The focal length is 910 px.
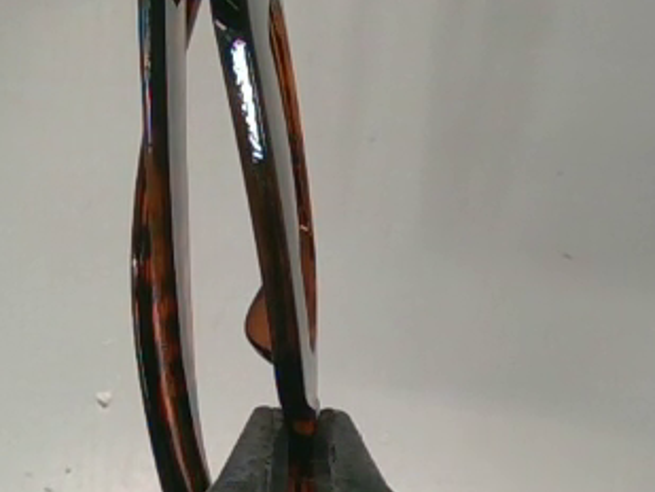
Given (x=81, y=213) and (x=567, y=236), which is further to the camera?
(x=81, y=213)

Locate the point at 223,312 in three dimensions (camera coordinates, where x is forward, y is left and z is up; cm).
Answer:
(28.6, 3.3, -2.1)

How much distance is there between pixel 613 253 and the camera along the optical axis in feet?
0.844

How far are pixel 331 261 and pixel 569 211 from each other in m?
0.071

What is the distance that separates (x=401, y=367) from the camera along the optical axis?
272 millimetres

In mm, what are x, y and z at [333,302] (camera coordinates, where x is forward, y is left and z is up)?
(277, -2, -17)

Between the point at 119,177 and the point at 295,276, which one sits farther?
the point at 119,177

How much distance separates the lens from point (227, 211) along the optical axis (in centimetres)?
28.6

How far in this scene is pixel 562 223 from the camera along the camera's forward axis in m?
0.261

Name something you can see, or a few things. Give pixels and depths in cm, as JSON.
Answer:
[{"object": "sunglasses", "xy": [153, 300], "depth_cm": 12.9}]

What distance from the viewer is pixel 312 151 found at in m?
0.279

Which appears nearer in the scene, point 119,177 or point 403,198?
point 403,198

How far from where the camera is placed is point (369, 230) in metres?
0.275

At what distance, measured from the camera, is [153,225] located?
127mm

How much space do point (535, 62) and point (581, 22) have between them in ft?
0.053

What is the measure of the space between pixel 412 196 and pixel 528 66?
0.160ft

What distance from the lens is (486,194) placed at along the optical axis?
0.266 m

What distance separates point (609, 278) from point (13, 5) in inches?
8.20
